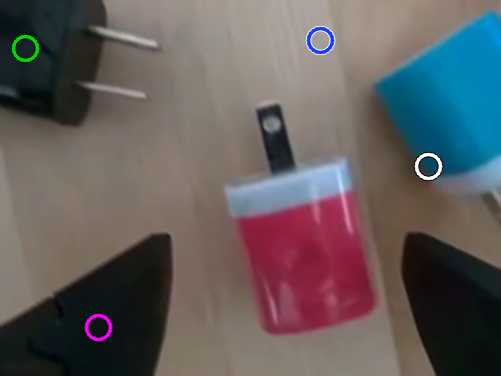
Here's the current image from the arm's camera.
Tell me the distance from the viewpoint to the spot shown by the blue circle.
13.3 centimetres.
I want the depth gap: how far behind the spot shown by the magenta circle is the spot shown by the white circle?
5.6 centimetres.
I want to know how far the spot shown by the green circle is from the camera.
9.7 centimetres.
